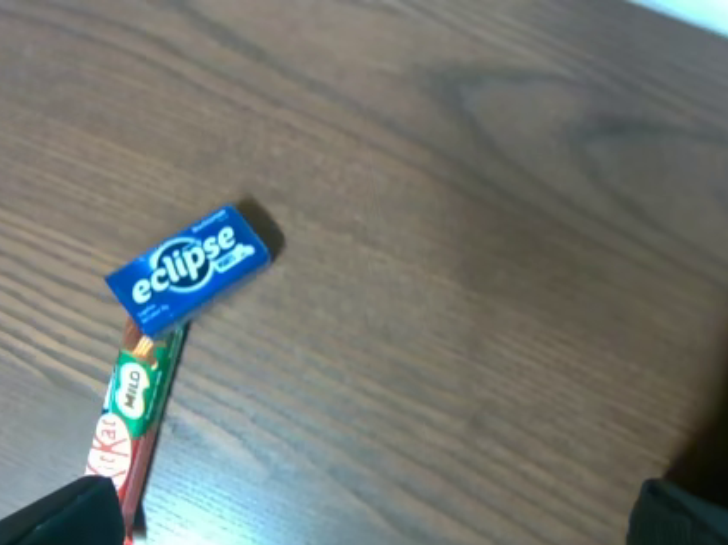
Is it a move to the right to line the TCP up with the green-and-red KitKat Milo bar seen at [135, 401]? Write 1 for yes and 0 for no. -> 0
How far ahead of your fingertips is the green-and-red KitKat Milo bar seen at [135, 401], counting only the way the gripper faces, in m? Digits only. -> 0.172
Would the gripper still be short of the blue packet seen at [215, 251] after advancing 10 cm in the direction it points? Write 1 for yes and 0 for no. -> 1
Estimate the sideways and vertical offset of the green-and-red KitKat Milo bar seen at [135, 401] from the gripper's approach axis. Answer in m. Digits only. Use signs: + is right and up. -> -0.124, -0.101
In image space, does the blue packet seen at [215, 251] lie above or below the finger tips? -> above
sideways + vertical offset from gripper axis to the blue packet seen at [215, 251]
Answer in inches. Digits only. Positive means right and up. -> -3.2, -1.2
